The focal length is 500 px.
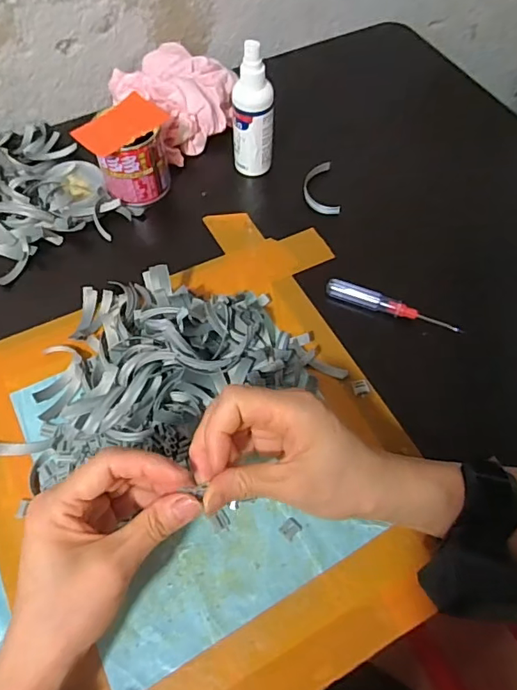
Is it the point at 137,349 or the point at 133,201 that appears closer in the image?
the point at 137,349

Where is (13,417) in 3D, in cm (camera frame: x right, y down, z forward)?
(-19.5, 5.7, 39.8)

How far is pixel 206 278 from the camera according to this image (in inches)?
18.58

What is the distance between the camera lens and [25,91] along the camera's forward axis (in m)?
0.54

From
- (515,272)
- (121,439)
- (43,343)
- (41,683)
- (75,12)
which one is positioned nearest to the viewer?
(41,683)

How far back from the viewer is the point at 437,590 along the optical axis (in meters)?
0.28

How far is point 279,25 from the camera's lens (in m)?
0.62

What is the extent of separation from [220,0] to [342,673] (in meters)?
0.65

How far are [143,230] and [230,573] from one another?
1.202 ft

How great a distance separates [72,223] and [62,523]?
30.9cm

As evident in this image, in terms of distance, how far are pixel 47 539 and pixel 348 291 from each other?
310 mm

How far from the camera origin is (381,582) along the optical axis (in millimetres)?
342

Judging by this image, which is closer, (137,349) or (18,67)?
(137,349)

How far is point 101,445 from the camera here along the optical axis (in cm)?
37.5

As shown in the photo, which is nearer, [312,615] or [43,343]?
[312,615]

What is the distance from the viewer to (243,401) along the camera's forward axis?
0.919 feet

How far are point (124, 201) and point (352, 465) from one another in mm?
361

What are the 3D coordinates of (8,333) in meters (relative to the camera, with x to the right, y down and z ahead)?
(-0.220, -0.010, 0.441)

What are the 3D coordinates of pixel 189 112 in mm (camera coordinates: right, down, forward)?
(-73, -244, 526)

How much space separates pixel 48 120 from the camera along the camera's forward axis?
1.880 ft

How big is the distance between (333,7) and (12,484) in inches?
26.29

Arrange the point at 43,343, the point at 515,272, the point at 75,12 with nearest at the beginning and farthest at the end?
the point at 43,343 → the point at 75,12 → the point at 515,272

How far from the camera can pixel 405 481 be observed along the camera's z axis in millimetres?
301
